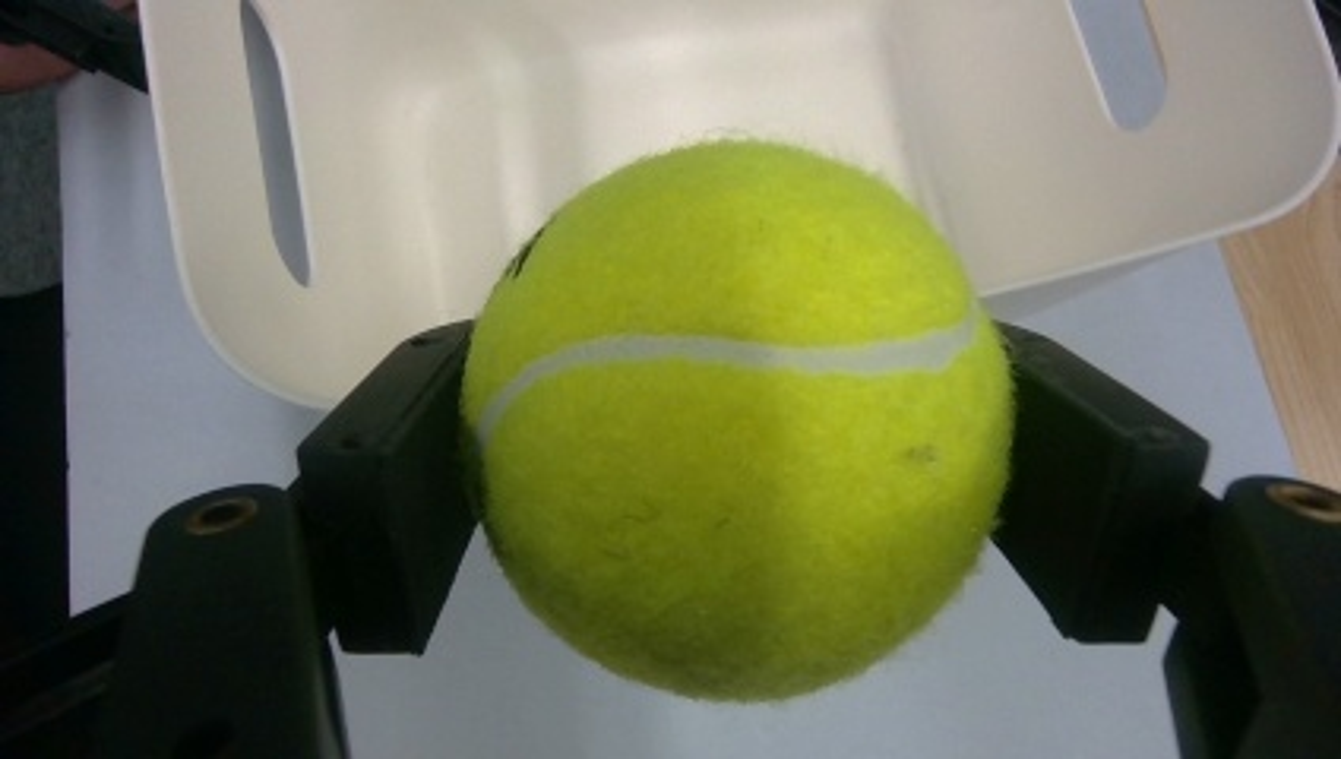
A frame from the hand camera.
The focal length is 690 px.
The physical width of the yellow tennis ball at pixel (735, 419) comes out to 6.0 centimetres.
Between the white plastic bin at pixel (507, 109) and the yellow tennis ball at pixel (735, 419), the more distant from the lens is the white plastic bin.
